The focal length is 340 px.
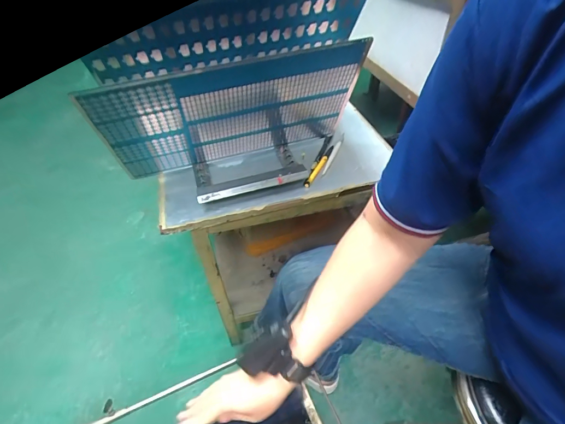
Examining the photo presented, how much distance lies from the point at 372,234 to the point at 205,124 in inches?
13.07

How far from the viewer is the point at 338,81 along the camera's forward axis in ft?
1.79

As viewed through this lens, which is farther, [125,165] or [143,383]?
[143,383]

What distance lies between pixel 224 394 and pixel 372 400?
0.54 meters

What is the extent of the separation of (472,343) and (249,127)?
0.47m

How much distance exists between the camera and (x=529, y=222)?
0.24 metres

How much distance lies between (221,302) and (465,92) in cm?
66.2

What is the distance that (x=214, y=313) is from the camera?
101.0 centimetres

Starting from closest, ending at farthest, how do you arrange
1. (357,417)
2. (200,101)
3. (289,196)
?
(200,101) → (289,196) → (357,417)

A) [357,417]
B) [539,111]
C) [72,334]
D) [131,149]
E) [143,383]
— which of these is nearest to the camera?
[539,111]

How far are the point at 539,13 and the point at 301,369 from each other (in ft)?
1.25

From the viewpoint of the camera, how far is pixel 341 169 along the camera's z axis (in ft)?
2.16

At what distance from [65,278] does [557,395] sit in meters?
1.64

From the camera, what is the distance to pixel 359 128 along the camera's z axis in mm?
767

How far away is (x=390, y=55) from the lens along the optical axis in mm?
776

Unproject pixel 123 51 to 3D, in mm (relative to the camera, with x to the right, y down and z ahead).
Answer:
(-236, -238, 501)

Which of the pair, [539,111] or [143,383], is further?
[143,383]

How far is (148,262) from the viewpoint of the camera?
3.899 ft

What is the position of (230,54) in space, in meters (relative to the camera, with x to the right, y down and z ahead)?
(-0.091, -0.273, 0.587)

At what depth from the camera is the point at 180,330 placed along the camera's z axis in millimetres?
982

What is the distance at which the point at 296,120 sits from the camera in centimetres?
61.6

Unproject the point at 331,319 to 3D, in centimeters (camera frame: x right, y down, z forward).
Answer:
(5.7, 12.4, 38.8)

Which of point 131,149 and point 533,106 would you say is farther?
point 131,149
